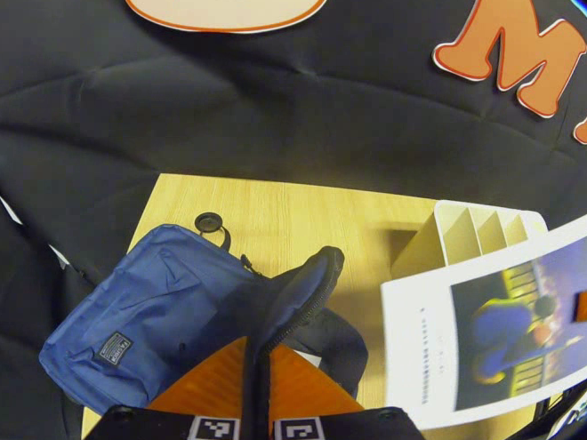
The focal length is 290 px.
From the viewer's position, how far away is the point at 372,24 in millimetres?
299

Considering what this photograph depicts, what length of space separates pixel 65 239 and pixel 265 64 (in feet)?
2.214

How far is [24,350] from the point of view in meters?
0.333

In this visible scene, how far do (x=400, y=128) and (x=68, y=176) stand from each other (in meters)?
0.686

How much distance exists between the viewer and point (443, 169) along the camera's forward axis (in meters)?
0.596

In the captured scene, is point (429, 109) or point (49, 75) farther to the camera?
point (429, 109)

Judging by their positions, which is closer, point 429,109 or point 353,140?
point 429,109

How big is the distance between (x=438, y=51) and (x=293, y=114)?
11.19 inches

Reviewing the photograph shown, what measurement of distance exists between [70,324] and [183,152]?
0.436 metres

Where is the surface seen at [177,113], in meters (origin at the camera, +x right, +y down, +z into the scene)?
(-0.198, -0.216, 0.440)

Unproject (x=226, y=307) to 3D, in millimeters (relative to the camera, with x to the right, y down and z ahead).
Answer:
(-85, 131, 351)

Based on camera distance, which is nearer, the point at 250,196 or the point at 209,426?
the point at 209,426

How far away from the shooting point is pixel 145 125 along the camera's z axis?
0.450 metres

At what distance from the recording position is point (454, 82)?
0.379 meters

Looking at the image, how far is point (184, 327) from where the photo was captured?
31.7cm

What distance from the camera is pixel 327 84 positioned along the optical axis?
40.3cm

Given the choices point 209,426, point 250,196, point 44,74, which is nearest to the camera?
point 209,426

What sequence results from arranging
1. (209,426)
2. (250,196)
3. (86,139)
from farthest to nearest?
(250,196), (86,139), (209,426)

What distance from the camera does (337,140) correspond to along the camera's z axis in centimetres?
52.4

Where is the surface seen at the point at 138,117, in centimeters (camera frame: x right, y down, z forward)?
(-27.1, -21.2, 42.6)

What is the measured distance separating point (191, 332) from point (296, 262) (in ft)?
0.875

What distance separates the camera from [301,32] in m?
0.315

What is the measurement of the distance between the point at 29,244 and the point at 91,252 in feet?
0.681
